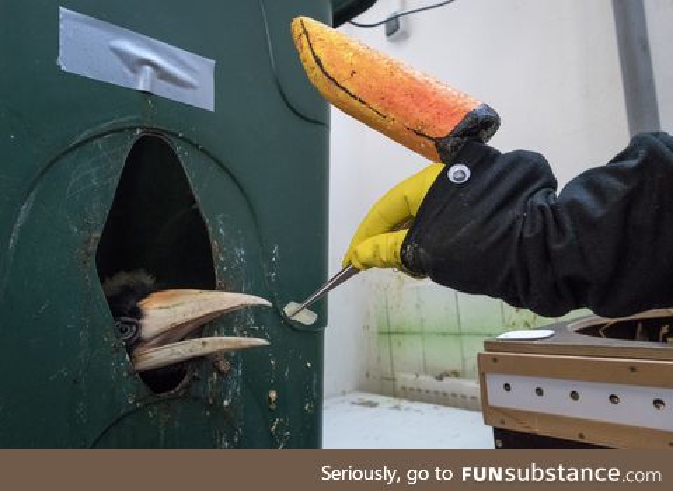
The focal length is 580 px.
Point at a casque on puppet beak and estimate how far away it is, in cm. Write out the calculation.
Position in the image: (390, 93)
Edges: (292, 34), (487, 140)
Apparent size = √((487 - 292)² + (140 - 34)²) = 222 px
Physical size ≈ 19.1 cm
Distance from the camera = focal length · physical size / apparent size = 580 · 19.1 / 222 = 49.9 cm
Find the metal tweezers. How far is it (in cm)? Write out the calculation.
Position in the image: (327, 288)
Edges: (288, 316), (355, 267)
Apparent size = √((355 - 288)² + (316 - 267)²) = 83 px
Physical size ≈ 9.2 cm
Distance from the camera = focal length · physical size / apparent size = 580 · 9.2 / 83 = 64.3 cm
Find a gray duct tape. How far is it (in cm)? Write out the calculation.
Position in the image: (133, 61)
Edges: (59, 34), (213, 89)
Apparent size = √((213 - 59)² + (89 - 34)²) = 164 px
Physical size ≈ 15.5 cm
Distance from the camera = focal length · physical size / apparent size = 580 · 15.5 / 164 = 54.8 cm
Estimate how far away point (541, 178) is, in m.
0.483
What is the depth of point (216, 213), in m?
0.603
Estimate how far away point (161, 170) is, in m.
0.616
